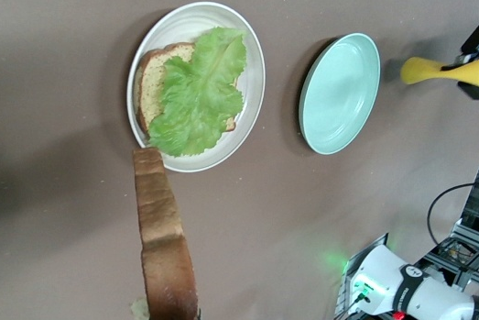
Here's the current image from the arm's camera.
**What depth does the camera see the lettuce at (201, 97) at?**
Roughly 40.3 centimetres

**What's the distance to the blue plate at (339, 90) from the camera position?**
Roughly 60.1 centimetres

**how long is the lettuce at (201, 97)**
Roughly 15.0 centimetres

